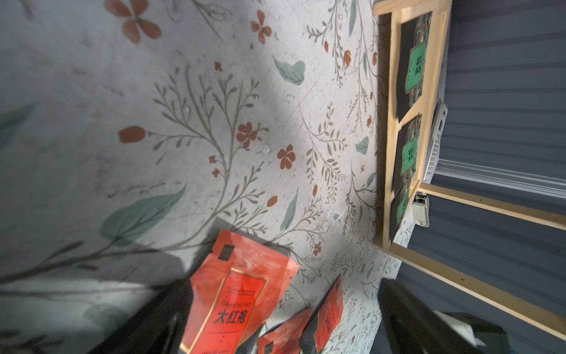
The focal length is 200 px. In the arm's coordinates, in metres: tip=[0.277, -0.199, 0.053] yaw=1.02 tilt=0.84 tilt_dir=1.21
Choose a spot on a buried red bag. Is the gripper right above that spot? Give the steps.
Buried red bag: pixel (240, 282)
Where the gripper would land: (240, 254)
Error right in the picture ≈ -0.002 m
Error up in the picture ≈ -0.016 m
Picture right, in the arm's axes = (cos(yaw), sin(yaw)) = (cos(1.02), sin(1.02)) = (0.523, 0.852)
Picture up, in the arm's axes = (-sin(yaw), cos(yaw)) = (-0.852, 0.523)
Move = error right * picture right + error up * picture up = -0.002 * (0.523, 0.852) + (-0.016) * (-0.852, 0.523) = (0.013, -0.010) m
New position = tip + move = (0.277, -0.199) + (0.013, -0.010) = (0.290, -0.209) m
Distance to move = sqrt(0.013^2 + (-0.010)^2) = 0.016 m
Lined up (within 0.02 m)? 0.016 < 0.02, so yes
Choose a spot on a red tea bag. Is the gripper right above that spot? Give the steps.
Red tea bag: pixel (280, 342)
Where the gripper would land: (240, 254)
Error right in the picture ≈ 0.034 m
Error up in the picture ≈ -0.109 m
Picture right, in the arm's axes = (cos(yaw), sin(yaw)) = (cos(1.02), sin(1.02)) = (0.523, 0.852)
Picture up, in the arm's axes = (-sin(yaw), cos(yaw)) = (-0.852, 0.523)
Move = error right * picture right + error up * picture up = 0.034 * (0.523, 0.852) + (-0.109) * (-0.852, 0.523) = (0.111, -0.028) m
New position = tip + move = (0.277, -0.199) + (0.111, -0.028) = (0.388, -0.227) m
Distance to move = sqrt(0.111^2 + (-0.028)^2) = 0.114 m
Lined up (within 0.02 m)? 0.114 >= 0.02, so no
